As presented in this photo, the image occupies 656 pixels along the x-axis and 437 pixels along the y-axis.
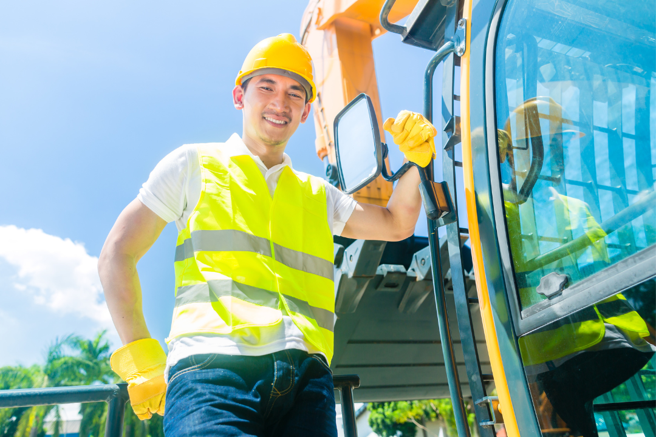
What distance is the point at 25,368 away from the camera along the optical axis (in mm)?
29750

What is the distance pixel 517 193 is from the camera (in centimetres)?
134

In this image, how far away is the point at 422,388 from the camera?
470cm

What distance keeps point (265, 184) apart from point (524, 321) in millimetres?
948

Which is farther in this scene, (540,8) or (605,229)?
(540,8)

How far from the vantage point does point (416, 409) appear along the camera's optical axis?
106 feet

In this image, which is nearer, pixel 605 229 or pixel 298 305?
pixel 605 229

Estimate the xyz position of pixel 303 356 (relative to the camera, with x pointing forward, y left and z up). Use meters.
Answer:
(1.43, 0.07, -0.39)

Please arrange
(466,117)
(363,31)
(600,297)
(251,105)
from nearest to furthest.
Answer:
(600,297) < (466,117) < (251,105) < (363,31)

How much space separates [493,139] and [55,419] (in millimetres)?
29739

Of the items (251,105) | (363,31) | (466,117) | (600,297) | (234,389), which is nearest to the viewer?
(600,297)

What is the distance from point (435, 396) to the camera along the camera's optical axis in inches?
194

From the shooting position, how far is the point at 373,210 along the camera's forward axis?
82.1 inches

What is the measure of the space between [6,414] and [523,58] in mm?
31175

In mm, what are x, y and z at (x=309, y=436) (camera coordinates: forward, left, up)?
(1312, 48, -570)

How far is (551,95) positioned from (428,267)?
9.16 feet

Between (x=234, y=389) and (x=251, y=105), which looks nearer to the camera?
(x=234, y=389)

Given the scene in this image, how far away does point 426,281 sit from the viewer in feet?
13.8

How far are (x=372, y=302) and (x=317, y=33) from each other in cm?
283

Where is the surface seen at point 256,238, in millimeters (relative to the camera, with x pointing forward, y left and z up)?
(1568, 225, -62)

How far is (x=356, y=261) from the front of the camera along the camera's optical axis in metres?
3.89

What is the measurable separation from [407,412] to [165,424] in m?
33.6

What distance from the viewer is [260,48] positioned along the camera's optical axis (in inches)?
74.8
